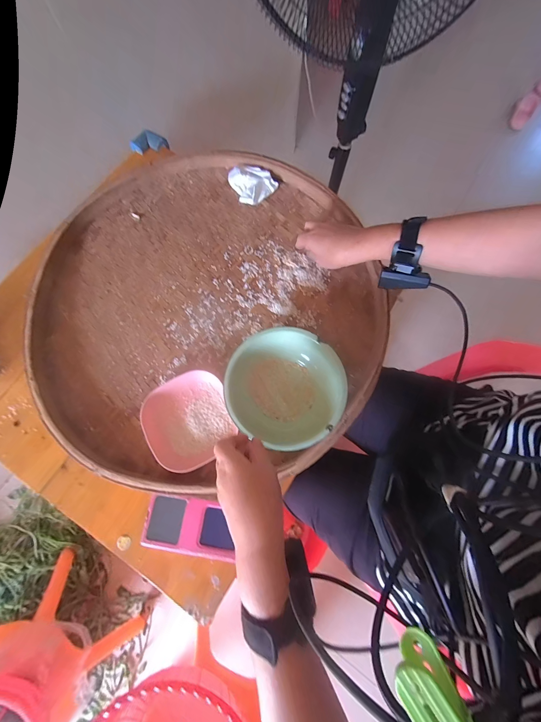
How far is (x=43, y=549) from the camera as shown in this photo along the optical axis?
0.88m

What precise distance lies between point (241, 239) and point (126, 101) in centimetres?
100.8

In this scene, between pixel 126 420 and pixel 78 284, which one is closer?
pixel 126 420

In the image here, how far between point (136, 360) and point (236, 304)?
212mm

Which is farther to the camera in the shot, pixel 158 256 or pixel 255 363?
pixel 158 256

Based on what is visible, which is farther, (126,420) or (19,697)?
(19,697)

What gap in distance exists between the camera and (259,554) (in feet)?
0.78

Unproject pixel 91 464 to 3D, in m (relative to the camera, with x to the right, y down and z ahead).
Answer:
(-0.277, 0.160, 0.416)

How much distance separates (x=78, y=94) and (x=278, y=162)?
94.4 cm

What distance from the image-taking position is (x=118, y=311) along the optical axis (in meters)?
0.52

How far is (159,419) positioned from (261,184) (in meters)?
0.52

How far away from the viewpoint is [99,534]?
42.1 centimetres

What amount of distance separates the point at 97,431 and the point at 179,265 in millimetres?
341

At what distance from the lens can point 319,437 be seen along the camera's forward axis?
399 millimetres

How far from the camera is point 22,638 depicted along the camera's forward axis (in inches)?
24.71

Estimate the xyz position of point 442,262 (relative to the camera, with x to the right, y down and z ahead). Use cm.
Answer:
(22.6, -12.9, 35.3)

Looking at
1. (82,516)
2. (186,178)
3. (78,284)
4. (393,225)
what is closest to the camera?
(393,225)

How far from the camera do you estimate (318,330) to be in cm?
50.3

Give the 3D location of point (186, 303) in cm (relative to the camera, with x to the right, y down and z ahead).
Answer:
(-16.1, -11.1, 51.8)

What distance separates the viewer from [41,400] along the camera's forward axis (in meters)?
0.44

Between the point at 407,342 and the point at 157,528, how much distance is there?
1270 mm

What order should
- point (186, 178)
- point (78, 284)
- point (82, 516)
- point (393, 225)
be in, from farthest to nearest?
point (186, 178)
point (78, 284)
point (82, 516)
point (393, 225)

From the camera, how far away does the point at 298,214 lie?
22.77 inches
